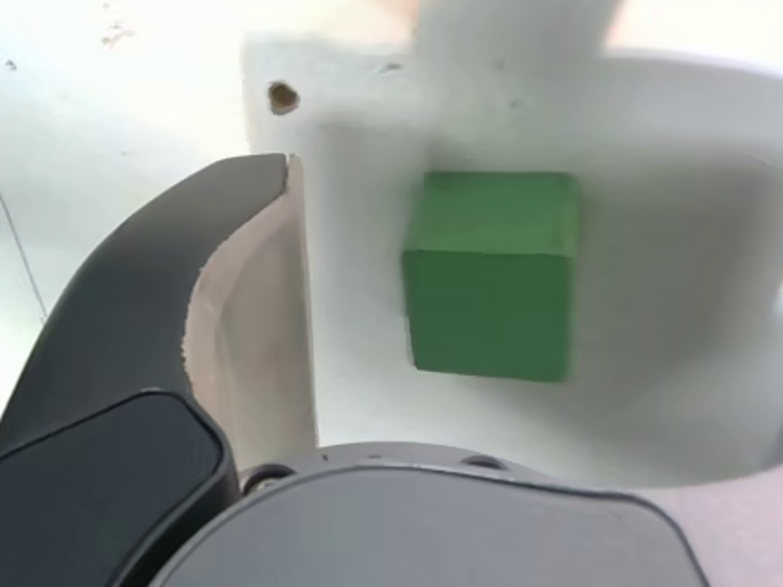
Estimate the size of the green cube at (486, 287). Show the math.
Actual size: about 5.4 cm
Opposite edges: (480, 374), (495, 174)
Size in the image = sqrt((495 - 480)^2 + (374 - 174)^2) = 201 px
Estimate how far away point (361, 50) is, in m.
0.190
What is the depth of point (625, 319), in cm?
21.1
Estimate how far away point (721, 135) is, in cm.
17.3
